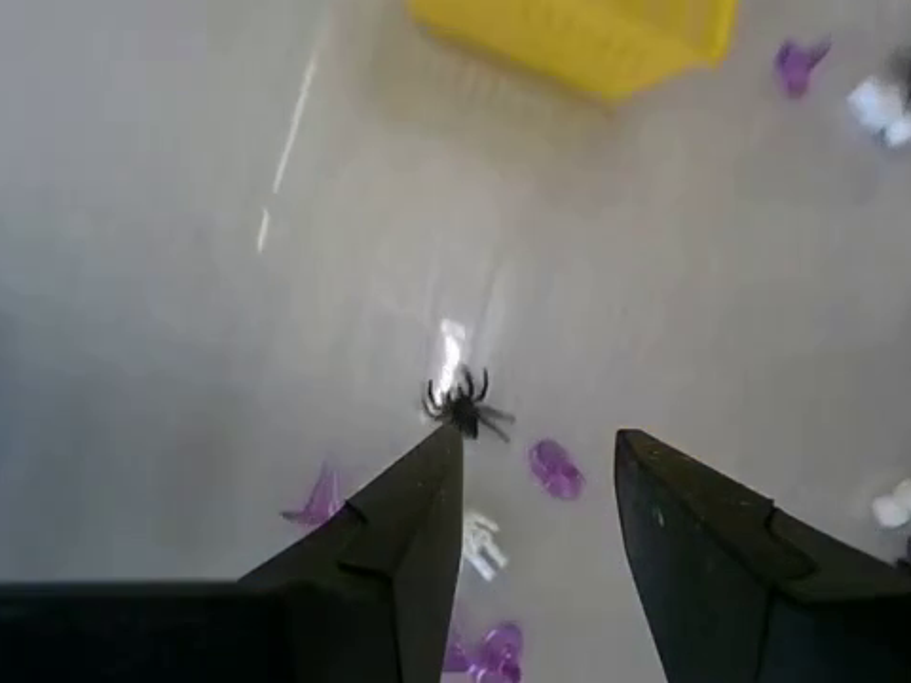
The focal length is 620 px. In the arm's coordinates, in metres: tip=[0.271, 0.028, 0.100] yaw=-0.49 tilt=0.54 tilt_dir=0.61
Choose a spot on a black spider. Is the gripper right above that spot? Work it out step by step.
Black spider: pixel (469, 403)
Where the gripper would land: (432, 441)
Error right in the picture ≈ 0.014 m
Error up in the picture ≈ 0.014 m
Picture right, in the arm's axes = (cos(yaw), sin(yaw)) = (cos(-0.49), sin(-0.49)) = (0.882, -0.471)
Picture up, in the arm's axes = (-sin(yaw), cos(yaw)) = (0.471, 0.882)
Move = error right * picture right + error up * picture up = 0.014 * (0.882, -0.471) + 0.014 * (0.471, 0.882) = (0.019, 0.006) m
Target = tip + move = (0.271, 0.028) + (0.019, 0.006) = (0.290, 0.034) m
Distance to move = sqrt(0.019^2 + 0.006^2) = 0.01992 m
Lined up (within 0.02 m)? 0.01992 < 0.02, so yes
